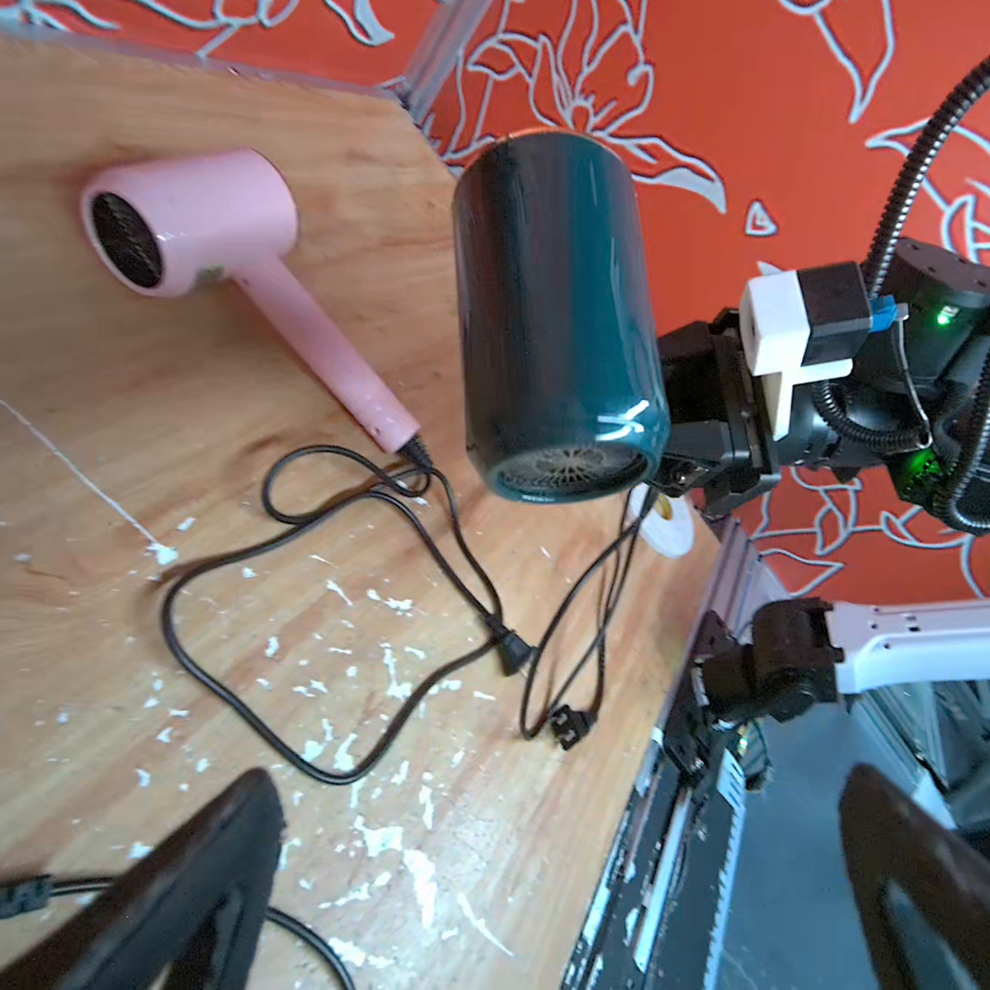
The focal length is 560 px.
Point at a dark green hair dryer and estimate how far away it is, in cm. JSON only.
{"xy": [566, 403], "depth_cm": 17.8}
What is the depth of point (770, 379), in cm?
28.7
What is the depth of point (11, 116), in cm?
36.9
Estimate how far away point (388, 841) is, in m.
0.321
